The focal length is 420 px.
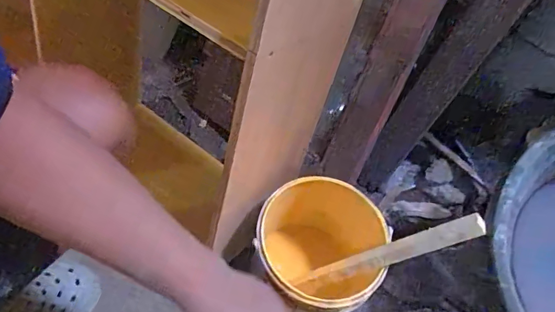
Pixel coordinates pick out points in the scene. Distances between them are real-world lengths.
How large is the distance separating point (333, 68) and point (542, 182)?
368 mm

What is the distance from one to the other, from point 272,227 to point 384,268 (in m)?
0.283

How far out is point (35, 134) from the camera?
0.313 meters

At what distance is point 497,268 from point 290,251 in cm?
31.3

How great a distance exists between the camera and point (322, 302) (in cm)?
52.1

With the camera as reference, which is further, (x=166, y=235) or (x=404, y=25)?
(x=404, y=25)

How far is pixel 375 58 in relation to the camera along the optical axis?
0.631 m

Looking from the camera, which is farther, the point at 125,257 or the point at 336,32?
the point at 336,32

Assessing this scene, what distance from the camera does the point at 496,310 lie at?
0.683 metres

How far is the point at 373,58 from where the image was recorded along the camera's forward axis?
0.631 meters

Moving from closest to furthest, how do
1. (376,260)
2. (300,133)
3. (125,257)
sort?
1. (125,257)
2. (376,260)
3. (300,133)

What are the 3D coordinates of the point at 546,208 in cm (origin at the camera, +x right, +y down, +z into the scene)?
(40.1, 7.8, 62.6)

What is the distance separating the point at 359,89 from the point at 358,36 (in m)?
0.094

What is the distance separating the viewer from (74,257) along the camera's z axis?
673 millimetres

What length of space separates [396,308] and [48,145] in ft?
2.013

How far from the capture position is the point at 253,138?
0.696m

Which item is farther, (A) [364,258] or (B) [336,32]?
(A) [364,258]

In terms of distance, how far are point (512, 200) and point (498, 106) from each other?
0.268 metres

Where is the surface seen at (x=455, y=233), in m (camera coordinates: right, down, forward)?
(0.204, 0.089, 0.481)

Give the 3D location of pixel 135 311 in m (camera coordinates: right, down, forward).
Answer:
(-0.223, 0.244, 0.661)

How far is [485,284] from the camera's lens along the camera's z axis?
698 millimetres

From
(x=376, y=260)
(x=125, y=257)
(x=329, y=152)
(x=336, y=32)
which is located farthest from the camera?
(x=329, y=152)

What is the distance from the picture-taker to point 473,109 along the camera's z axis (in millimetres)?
791
